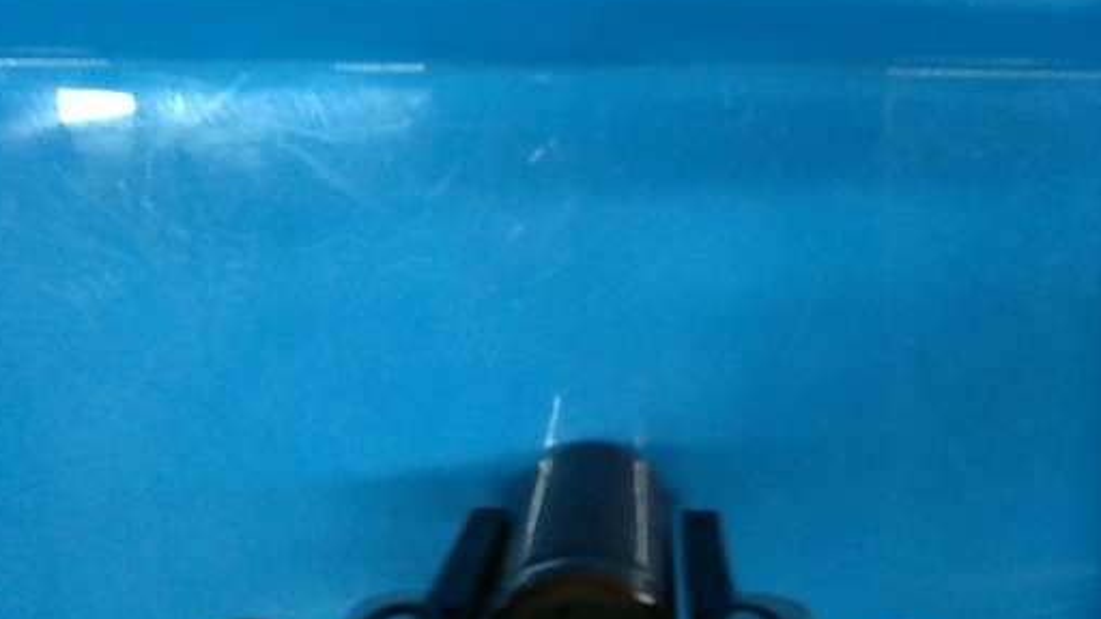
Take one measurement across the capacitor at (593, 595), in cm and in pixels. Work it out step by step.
True size ≈ 2.5 cm
Endpoints: (497, 595), (669, 595)
Apparent size = 669 - 497 = 172 px
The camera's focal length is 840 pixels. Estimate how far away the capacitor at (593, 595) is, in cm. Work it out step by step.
Depth = focal length · true size / apparent size = 840 · 2.5 / 172 = 12.2 cm
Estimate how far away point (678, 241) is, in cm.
15.2
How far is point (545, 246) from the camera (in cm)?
15.1
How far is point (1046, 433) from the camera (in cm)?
16.3
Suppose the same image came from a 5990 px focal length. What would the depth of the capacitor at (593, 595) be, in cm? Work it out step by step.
Depth = focal length · true size / apparent size = 5990 · 2.5 / 172 = 87.1 cm
